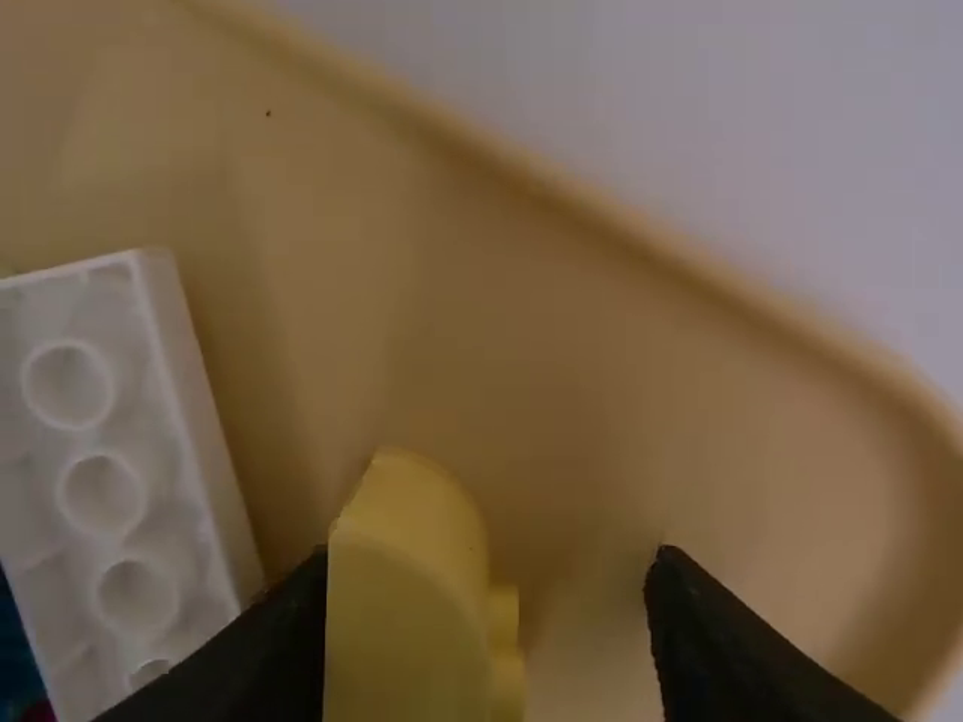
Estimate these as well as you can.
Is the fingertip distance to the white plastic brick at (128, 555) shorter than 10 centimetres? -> yes
